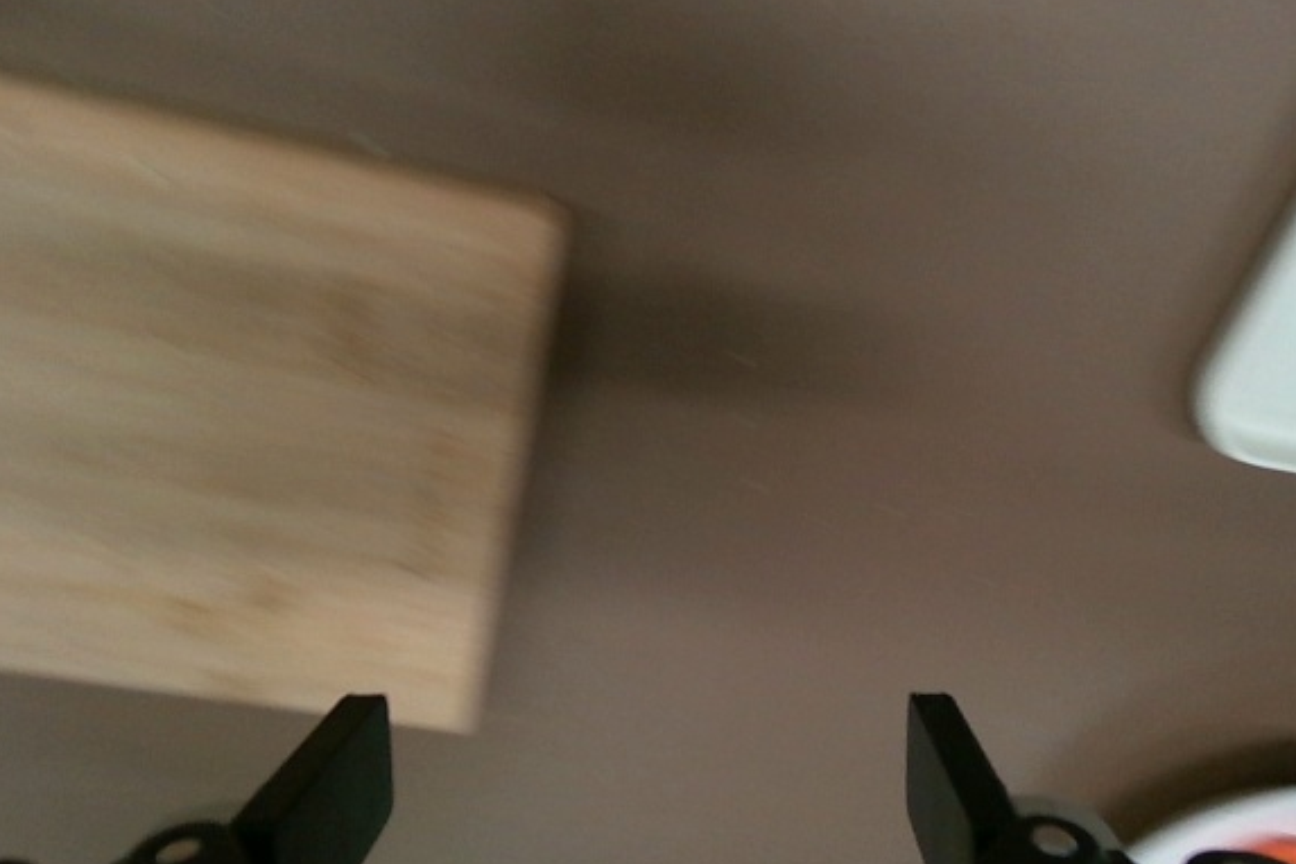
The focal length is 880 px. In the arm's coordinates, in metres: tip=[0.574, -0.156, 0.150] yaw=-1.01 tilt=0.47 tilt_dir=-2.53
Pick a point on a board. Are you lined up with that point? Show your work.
Board: pixel (227, 442)
Spot straight below the gripper: (659, 322)
Offset right in the picture ≈ -0.148 m
Offset up in the picture ≈ -0.032 m
Picture right, in the arm's axes = (cos(yaw), sin(yaw)) = (cos(-1.01), sin(-1.01)) = (0.532, -0.847)
Picture up, in the arm's axes = (-sin(yaw), cos(yaw)) = (0.847, 0.532)
Move = offset right × picture right + offset up × picture up = -0.148 × (0.532, -0.847) + (-0.032) × (0.847, 0.532) = (-0.106, 0.108) m
Goal = tip + move = (0.574, -0.156) + (-0.106, 0.108) = (0.468, -0.048) m
Distance to move = √((-0.106)² + 0.108²) = 0.151 m
Lined up (within 0.02 m)? 0.151 ≥ 0.02, so no
